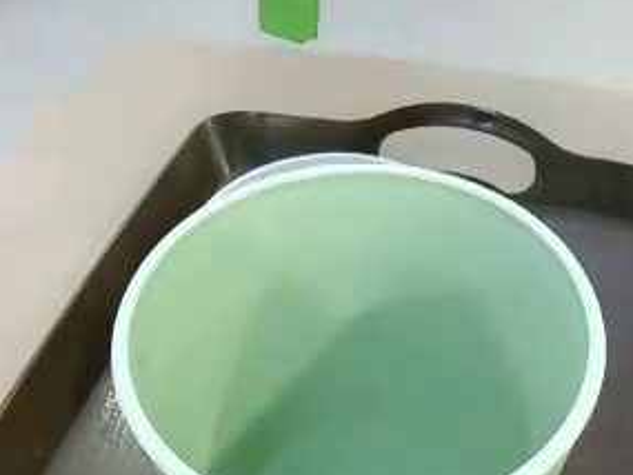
[request] Camera-to-pixel (x=89, y=156) range, in cm? Reply in plain English.
[reply] Pixel (x=89, y=156) sits 48.6 centimeters from the camera.
[request] please estimate depth for pixel (x=551, y=96)
(Unit: cm) Reply in plain English.
[reply] From where the picture was taken, pixel (x=551, y=96) is about 50.1 centimeters away.
[request] What's the 3D distance pixel (x=89, y=156) to pixel (x=7, y=334), in cm? Reply in plain English.
[reply] A string stretched from pixel (x=89, y=156) to pixel (x=7, y=334) would measure 14.7 centimeters.
